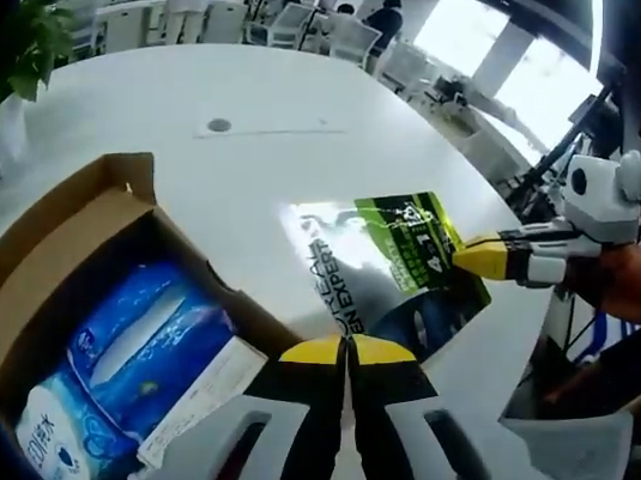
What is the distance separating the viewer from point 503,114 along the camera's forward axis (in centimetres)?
324.0

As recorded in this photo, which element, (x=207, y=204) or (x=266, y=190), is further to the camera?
(x=266, y=190)

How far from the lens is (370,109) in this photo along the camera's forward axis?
2.023 feet

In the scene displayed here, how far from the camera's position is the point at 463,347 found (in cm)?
27.3

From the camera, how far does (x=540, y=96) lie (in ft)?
8.65

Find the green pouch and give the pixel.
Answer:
(395, 262)

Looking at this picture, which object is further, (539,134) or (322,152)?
(539,134)

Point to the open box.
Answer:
(30, 261)

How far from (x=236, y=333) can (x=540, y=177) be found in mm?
1015

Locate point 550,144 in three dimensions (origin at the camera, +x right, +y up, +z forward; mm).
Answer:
(3980, 1632, 2817)

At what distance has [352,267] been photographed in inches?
5.66

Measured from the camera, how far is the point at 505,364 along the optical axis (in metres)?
0.27

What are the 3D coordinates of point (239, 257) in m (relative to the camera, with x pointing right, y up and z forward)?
(-0.085, -0.019, 0.255)

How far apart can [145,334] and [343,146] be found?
0.43 metres

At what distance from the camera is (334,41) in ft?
7.22

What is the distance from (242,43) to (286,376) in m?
3.26

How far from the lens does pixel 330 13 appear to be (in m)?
2.27

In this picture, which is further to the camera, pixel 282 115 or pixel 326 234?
pixel 282 115

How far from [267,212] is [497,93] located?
5.26m
